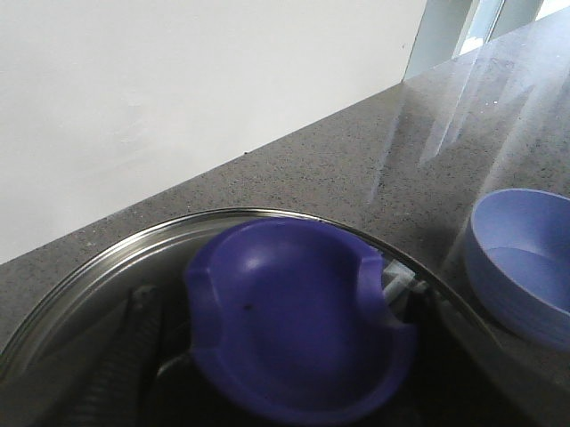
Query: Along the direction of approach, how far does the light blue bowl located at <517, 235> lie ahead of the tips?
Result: 256 millimeters
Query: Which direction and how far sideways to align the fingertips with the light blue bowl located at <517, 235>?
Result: 210 millimeters to the right
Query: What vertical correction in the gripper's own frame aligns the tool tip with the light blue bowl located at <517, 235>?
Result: 99 millimeters down
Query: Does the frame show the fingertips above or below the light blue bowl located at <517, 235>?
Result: below
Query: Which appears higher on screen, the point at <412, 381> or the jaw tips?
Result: the jaw tips
